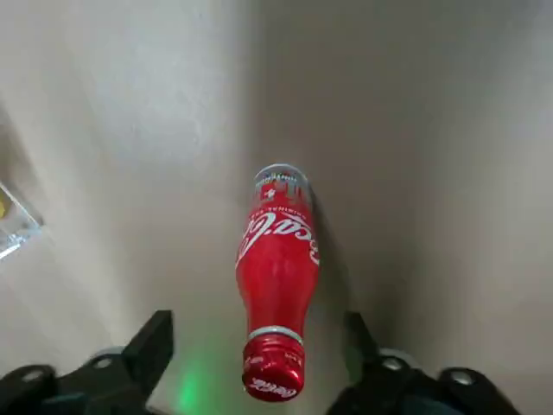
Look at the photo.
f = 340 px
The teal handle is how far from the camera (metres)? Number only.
Can't see any teal handle
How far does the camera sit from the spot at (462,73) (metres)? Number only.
0.248
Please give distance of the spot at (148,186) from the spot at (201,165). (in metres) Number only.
0.056
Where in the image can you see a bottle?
(276,269)
